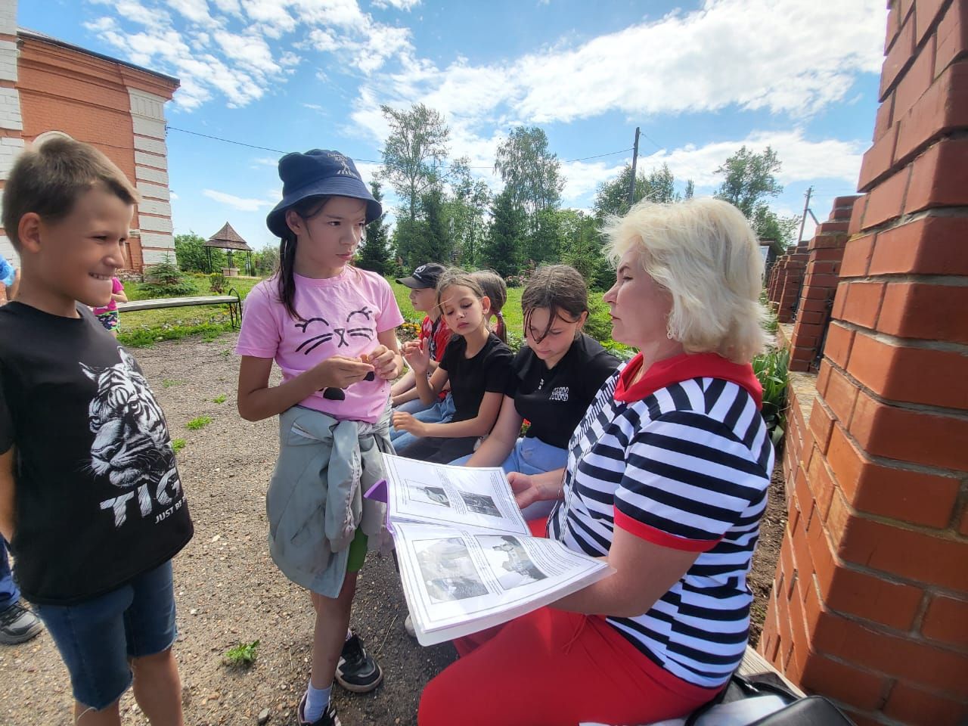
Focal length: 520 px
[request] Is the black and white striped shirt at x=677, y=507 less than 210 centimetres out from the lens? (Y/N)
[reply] Y
